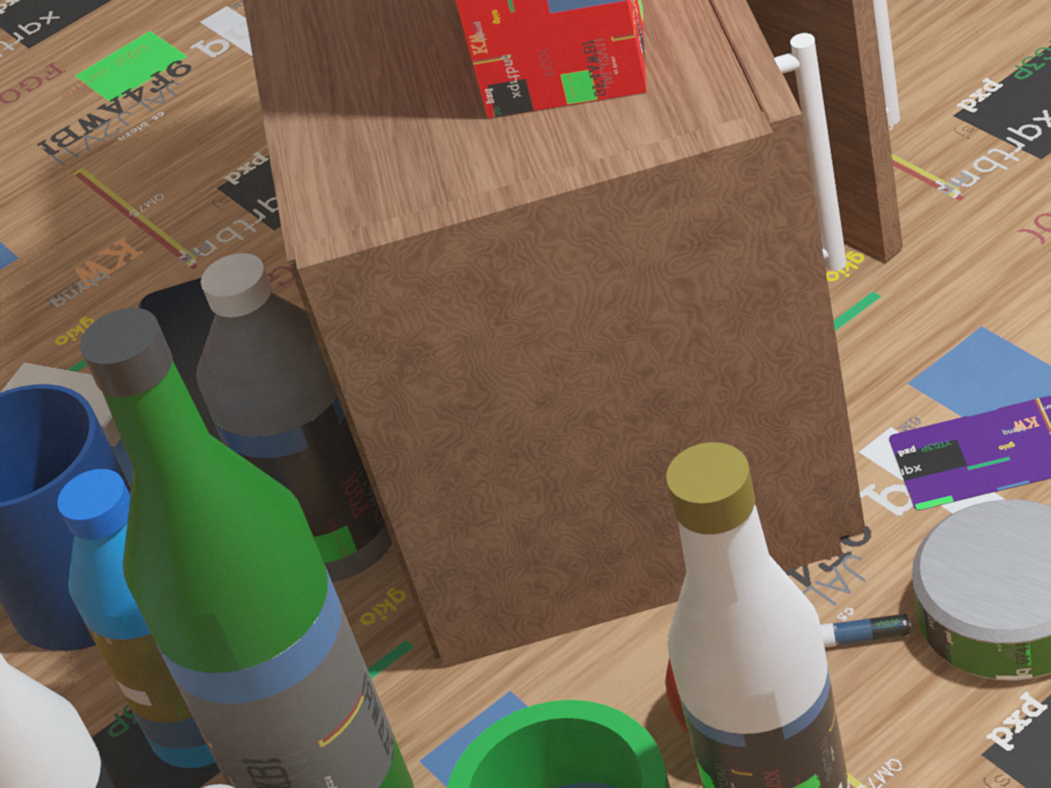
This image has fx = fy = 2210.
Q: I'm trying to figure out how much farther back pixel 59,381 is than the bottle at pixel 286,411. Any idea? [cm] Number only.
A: 21.2
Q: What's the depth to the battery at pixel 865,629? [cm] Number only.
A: 101.3
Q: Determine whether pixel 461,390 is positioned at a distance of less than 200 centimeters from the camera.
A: Yes
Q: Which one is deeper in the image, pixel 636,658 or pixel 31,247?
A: pixel 31,247
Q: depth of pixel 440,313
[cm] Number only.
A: 91.7
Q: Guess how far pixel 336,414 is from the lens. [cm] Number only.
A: 105.9
